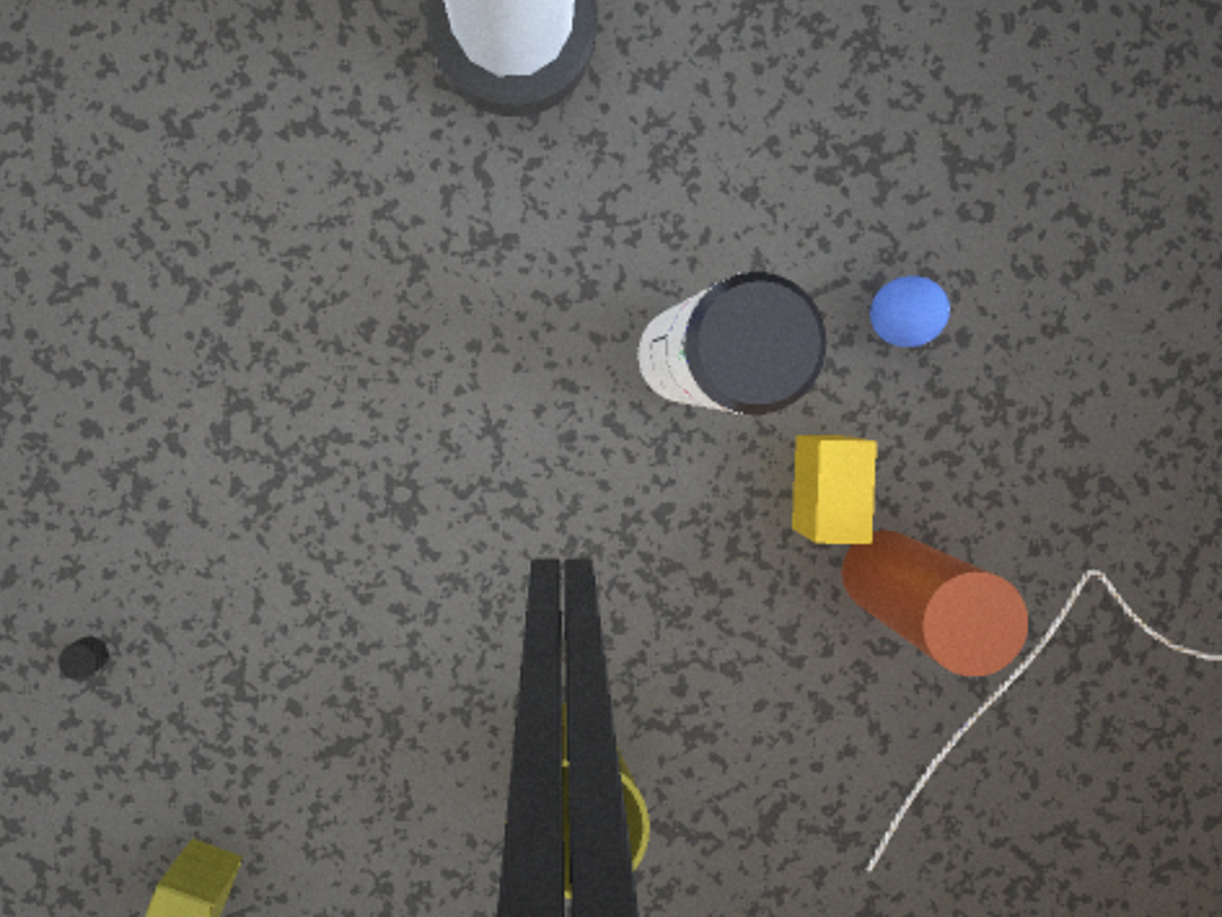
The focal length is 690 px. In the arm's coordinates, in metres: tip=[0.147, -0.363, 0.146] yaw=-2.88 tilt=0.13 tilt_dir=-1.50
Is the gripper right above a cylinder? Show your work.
Cylinder: at (938, 602)
Going straight down, the gripper lands at: (549, 453)
Error right in the image ≈ 0.172 m
Error up in the image ≈ -0.061 m
Image right, in the arm's axes = (cos(yaw), sin(yaw)) = (cos(-2.88), sin(-2.88)) = (-0.966, -0.259)
Image up, in the arm's axes = (-sin(yaw), cos(yaw)) = (0.259, -0.966)
Move = error right × image right + error up × image up = 0.172 × (-0.966, -0.259) + (-0.061) × (0.259, -0.966) = (-0.182, 0.014) m
Target = tip + move = (0.147, -0.363) + (-0.182, 0.014) = (-0.035, -0.349) m
Distance to move = √((-0.182)² + 0.014²) = 0.183 m
Lined up (within 0.02 m)? 0.183 ≥ 0.02, so no
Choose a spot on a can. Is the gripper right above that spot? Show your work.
Can: at (736, 345)
Going straight down, the gripper lands at: (549, 453)
Error right in the image ≈ 0.068 m
Error up in the image ≈ 0.053 m
Image right, in the arm's axes = (cos(yaw), sin(yaw)) = (cos(-2.88), sin(-2.88)) = (-0.966, -0.259)
Image up, in the arm's axes = (-sin(yaw), cos(yaw)) = (0.259, -0.966)
Move = error right × image right + error up × image up = 0.068 × (-0.966, -0.259) + 0.053 × (0.259, -0.966) = (-0.052, -0.069) m
Target = tip + move = (0.147, -0.363) + (-0.052, -0.069) = (0.095, -0.432) m
Distance to move = √((-0.052)² + (-0.069)²) = 0.086 m
Lined up (within 0.02 m)? 0.086 ≥ 0.02, so no
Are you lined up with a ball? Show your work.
Ball: at (910, 312)
Going straight down, the gripper lands at: (549, 453)
Error right in the image ≈ 0.184 m
Error up in the image ≈ 0.073 m
Image right, in the arm's axes = (cos(yaw), sin(yaw)) = (cos(-2.88), sin(-2.88)) = (-0.966, -0.259)
Image up, in the arm's axes = (-sin(yaw), cos(yaw)) = (0.259, -0.966)
Move = error right × image right + error up × image up = 0.184 × (-0.966, -0.259) + 0.073 × (0.259, -0.966) = (-0.159, -0.118) m
Target = tip + move = (0.147, -0.363) + (-0.159, -0.118) = (-0.012, -0.481) m
Distance to move = √((-0.159)² + (-0.118)²) = 0.198 m
Lined up (within 0.02 m)? 0.198 ≥ 0.02, so no
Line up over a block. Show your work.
Block: at (834, 488)
Going straight down, the gripper lands at: (549, 453)
Error right in the image ≈ 0.146 m
Error up in the image ≈ -0.017 m
Image right, in the arm's axes = (cos(yaw), sin(yaw)) = (cos(-2.88), sin(-2.88)) = (-0.966, -0.259)
Image up, in the arm's axes = (-sin(yaw), cos(yaw)) = (0.259, -0.966)
Move = error right × image right + error up × image up = 0.146 × (-0.966, -0.259) + (-0.017) × (0.259, -0.966) = (-0.145, -0.021) m
Target = tip + move = (0.147, -0.363) + (-0.145, -0.021) = (0.002, -0.384) m
Distance to move = √((-0.145)² + (-0.021)²) = 0.147 m
Lined up before moving (within 0.02 m)? 0.147 ≥ 0.02, so no
